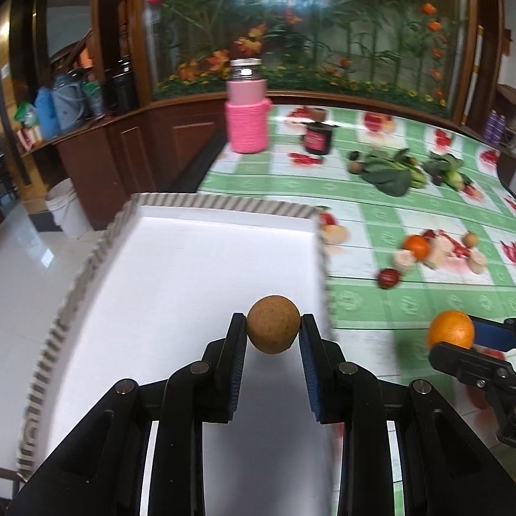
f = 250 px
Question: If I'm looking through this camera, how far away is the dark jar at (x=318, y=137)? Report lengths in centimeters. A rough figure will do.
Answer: approx. 43cm

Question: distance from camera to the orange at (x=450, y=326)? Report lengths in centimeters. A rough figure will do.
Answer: approx. 12cm

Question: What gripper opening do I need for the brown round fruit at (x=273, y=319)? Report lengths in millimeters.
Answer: approx. 24mm

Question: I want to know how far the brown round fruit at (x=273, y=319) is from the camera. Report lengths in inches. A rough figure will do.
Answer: approx. 4in

